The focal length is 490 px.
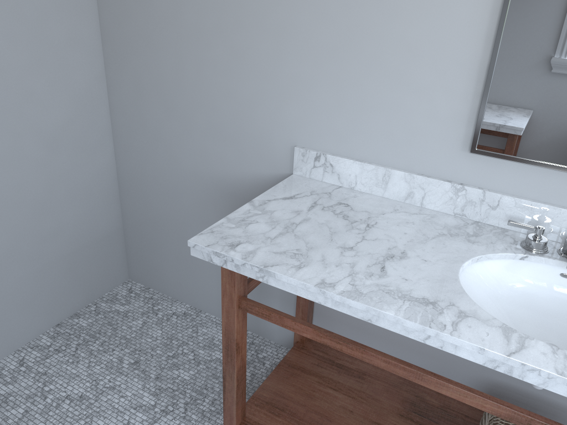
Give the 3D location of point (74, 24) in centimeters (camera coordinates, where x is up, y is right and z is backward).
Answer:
(78, -86, -202)

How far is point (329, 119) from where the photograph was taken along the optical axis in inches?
68.5

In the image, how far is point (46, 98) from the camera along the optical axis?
78.8 inches

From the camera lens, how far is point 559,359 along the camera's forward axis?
1028 mm

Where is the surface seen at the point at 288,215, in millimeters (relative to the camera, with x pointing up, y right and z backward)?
(-10, 15, -1568)

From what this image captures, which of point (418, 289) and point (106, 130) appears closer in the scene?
point (418, 289)

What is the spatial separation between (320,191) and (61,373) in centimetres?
135

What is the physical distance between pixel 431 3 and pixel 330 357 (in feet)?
4.45

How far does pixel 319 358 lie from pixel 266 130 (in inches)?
37.1

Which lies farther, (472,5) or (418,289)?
(472,5)

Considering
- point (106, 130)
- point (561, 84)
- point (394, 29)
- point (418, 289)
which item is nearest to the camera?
point (418, 289)

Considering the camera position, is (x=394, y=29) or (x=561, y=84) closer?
(x=561, y=84)

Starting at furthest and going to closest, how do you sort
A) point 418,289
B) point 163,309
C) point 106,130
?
point 163,309 → point 106,130 → point 418,289

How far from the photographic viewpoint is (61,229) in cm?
224

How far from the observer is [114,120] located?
90.9 inches

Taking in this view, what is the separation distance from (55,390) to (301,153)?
1.39m

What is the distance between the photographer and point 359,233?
148 cm

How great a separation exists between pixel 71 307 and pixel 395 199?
1.67 meters

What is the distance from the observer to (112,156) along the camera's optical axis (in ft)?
7.83

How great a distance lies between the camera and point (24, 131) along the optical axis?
1956mm

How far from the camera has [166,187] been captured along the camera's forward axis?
2298mm

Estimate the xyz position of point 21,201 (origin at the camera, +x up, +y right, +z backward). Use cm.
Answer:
(4, -108, -202)

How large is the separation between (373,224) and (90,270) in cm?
157
